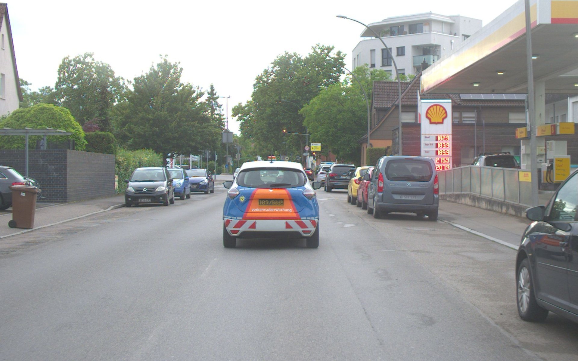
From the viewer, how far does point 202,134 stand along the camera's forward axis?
237 ft

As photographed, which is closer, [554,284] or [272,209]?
[554,284]

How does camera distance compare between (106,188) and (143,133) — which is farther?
(143,133)

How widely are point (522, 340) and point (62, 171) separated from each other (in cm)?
3117

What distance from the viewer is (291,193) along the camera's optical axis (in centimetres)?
1755

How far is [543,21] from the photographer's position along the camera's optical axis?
1079 inches

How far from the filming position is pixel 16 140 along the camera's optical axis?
4345 cm

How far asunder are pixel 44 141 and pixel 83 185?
4910 mm

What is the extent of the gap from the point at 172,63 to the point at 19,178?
142 feet

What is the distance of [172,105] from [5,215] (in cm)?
4318

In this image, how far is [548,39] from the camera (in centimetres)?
3161

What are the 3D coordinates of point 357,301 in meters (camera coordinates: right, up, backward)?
(0.78, -1.37, -11.46)

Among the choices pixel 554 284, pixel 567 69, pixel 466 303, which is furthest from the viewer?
pixel 567 69

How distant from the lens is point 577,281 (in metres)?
8.45

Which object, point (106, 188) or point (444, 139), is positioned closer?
point (106, 188)

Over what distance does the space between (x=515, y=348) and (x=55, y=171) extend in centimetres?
3156

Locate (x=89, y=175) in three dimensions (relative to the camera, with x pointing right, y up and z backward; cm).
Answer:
(-780, 6, -4074)

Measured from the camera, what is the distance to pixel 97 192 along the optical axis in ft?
138

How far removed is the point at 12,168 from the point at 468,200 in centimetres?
1675

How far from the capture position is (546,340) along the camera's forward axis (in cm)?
922

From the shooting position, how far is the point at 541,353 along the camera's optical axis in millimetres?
8472

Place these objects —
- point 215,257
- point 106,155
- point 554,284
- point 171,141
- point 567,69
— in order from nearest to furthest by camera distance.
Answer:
point 554,284, point 215,257, point 567,69, point 106,155, point 171,141

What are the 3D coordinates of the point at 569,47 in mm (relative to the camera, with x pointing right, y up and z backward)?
(9092, 4160, -33261)
